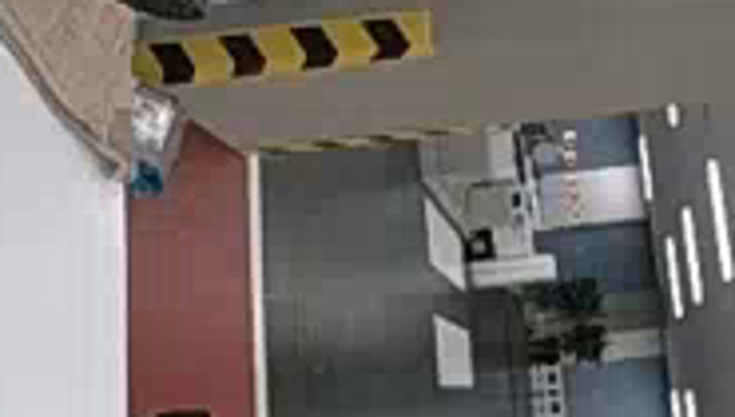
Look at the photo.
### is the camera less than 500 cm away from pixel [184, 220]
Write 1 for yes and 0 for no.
1

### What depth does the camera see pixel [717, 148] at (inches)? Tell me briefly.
The camera sees pixel [717, 148] at a depth of 311.1 in.

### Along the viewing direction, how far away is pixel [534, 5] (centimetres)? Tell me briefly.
Pixel [534, 5] has a depth from the camera of 215.1 cm.

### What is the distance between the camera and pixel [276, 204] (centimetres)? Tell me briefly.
From where the picture was taken, pixel [276, 204] is about 351.0 cm away.

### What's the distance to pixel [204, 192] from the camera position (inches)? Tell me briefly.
Pixel [204, 192] lies at roughly 111.5 in from the camera.

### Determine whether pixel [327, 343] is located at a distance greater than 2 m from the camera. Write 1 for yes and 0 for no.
1

